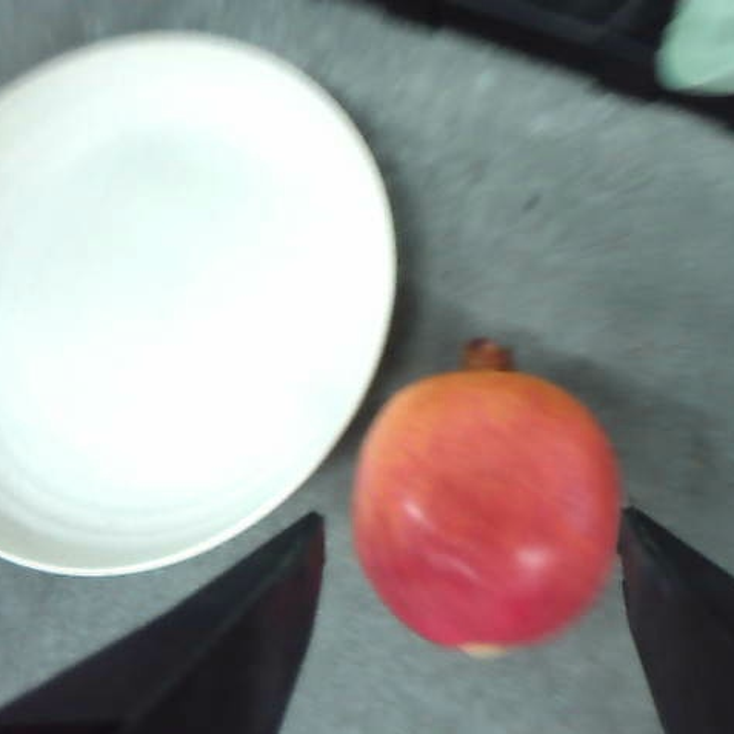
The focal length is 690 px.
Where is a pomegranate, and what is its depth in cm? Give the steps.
Pixel: (485, 503)
Edges: (406, 388), (566, 624)
Size in the image = √((566 - 406)² + (624 - 388)²) = 285 px
True size ≈ 7.6 cm
Distance from the camera = focal length × true size / size in the image = 690 × 7.6 / 285 = 18.4 cm
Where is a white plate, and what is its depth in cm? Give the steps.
Pixel: (182, 246)
Edges: (181, 34), (181, 559)
Size in the image = 559 - 34 = 525 px
True size ≈ 19.7 cm
Distance from the camera = focal length × true size / size in the image = 690 × 19.7 / 525 = 25.9 cm
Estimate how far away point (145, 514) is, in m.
0.246
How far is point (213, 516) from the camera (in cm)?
23.9
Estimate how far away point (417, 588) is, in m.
0.175
